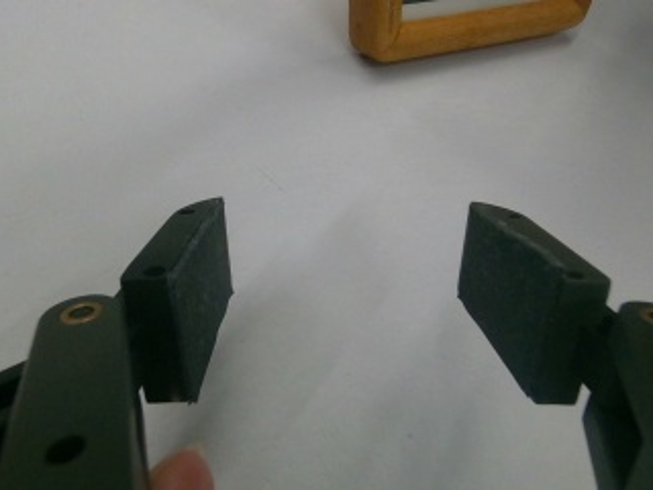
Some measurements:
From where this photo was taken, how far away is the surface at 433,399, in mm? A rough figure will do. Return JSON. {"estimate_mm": 125}
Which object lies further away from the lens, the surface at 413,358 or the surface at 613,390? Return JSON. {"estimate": "surface at 413,358"}
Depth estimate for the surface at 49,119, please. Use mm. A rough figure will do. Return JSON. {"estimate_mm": 145}
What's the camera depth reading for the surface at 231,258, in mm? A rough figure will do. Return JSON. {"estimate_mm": 134}
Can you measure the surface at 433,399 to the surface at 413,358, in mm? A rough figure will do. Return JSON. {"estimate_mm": 12}
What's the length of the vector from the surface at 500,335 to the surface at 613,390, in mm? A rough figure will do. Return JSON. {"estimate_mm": 25}
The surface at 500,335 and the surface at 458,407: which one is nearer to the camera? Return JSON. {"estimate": "surface at 500,335"}
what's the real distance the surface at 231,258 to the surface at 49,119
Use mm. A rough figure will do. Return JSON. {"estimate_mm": 79}
